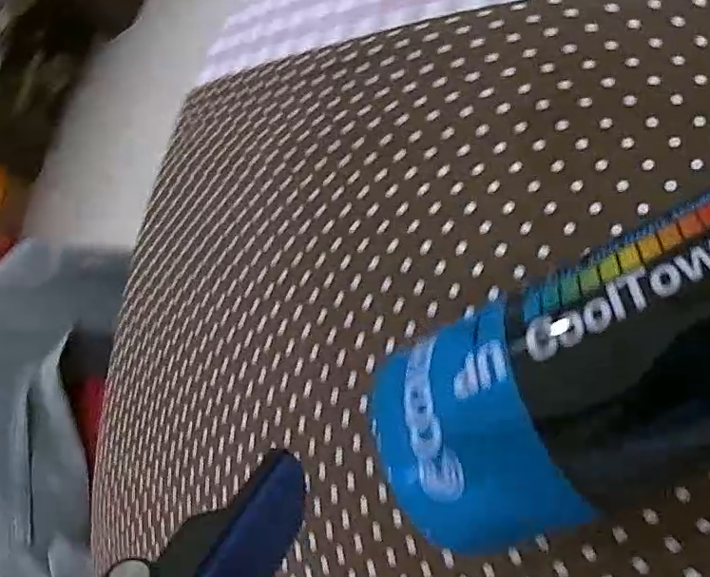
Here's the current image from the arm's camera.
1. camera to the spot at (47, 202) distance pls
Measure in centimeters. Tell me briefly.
The camera is separated from the spot at (47, 202) by 324.2 centimeters.
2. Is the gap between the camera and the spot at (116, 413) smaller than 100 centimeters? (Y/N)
Y
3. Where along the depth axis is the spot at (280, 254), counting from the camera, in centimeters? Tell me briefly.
The spot at (280, 254) appears at a camera distance of 32.1 centimeters.
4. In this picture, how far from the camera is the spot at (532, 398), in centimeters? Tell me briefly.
From the lens, the spot at (532, 398) is about 14.1 centimeters away.
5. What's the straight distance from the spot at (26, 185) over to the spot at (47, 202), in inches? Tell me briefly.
A string stretched from the spot at (26, 185) to the spot at (47, 202) would measure 22.3 inches.
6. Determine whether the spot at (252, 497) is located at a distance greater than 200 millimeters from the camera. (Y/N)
N
